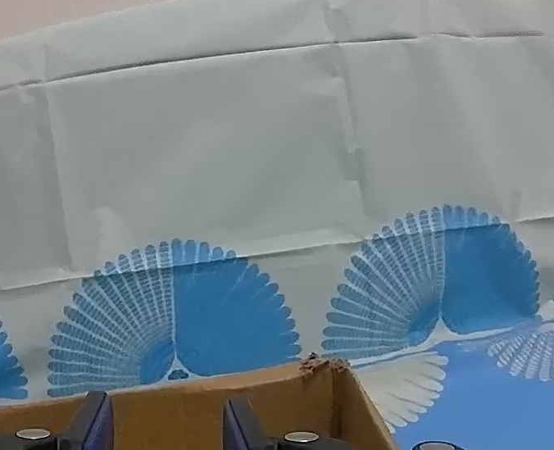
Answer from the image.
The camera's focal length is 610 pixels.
Range to point (326, 5)? Estimated at 66.4 centimetres.
Range to point (483, 408)? Estimated at 53.0 centimetres.
Range to point (376, 356)? Estimated at 66.0 centimetres.
